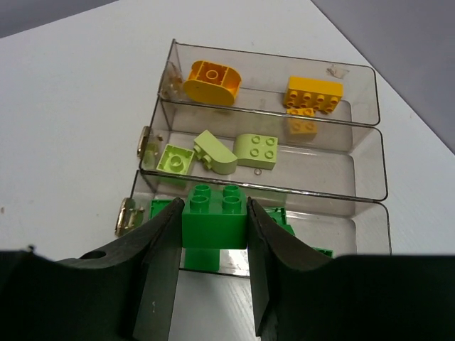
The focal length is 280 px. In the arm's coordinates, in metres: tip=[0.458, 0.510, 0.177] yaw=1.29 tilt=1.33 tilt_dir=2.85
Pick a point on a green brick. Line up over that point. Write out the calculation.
Green brick: at (214, 216)
Spot straight below the gripper: (215, 205)
Gap right in the picture ≈ -0.001 m
Gap up in the picture ≈ -0.011 m
Picture right, in the arm's axes = (cos(yaw), sin(yaw)) = (cos(1.29), sin(1.29)) = (0.277, 0.961)
Picture up, in the arm's axes = (-sin(yaw), cos(yaw)) = (-0.961, 0.277)
Move = gap right × picture right + gap up × picture up = -0.001 × (0.277, 0.961) + (-0.011) × (-0.961, 0.277) = (0.010, -0.004) m
New position = tip + move = (0.458, 0.510) + (0.010, -0.004) = (0.468, 0.506) m
Distance to move = √(0.010² + (-0.004)²) = 0.011 m
Lined up before the move (within 0.02 m)? 0.011 < 0.02, so yes
